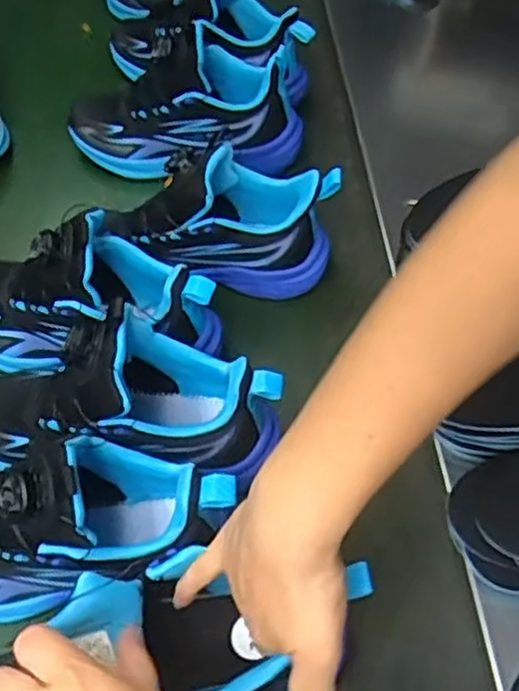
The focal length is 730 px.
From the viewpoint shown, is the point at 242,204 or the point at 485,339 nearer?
the point at 485,339

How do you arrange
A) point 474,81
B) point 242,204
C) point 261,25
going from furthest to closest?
point 474,81 > point 261,25 > point 242,204

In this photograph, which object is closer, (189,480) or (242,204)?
(189,480)

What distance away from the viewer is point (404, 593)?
0.477m

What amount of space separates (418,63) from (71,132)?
944mm

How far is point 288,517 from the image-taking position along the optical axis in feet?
1.063

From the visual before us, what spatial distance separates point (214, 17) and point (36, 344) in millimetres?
346

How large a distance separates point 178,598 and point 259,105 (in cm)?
40.4

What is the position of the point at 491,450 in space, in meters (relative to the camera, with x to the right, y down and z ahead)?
(0.156, 0.070, 0.501)

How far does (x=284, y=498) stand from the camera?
1.064ft

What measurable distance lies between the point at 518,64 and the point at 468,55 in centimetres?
10.2

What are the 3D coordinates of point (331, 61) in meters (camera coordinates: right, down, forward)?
(0.078, -0.304, 0.758)

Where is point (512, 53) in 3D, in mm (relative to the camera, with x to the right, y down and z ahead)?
(478, -552, 1347)

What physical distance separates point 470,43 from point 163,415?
1094 mm

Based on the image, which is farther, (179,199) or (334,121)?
(334,121)

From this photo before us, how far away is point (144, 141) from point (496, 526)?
441 mm

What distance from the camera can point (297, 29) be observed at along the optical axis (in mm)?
647

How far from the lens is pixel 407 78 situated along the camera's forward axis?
146.2cm

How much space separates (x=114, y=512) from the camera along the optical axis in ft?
1.641

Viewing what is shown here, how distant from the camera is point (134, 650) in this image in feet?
1.232

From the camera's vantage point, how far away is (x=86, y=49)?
82.7cm

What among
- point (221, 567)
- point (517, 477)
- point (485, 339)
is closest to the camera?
point (485, 339)

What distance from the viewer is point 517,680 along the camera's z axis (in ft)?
1.414
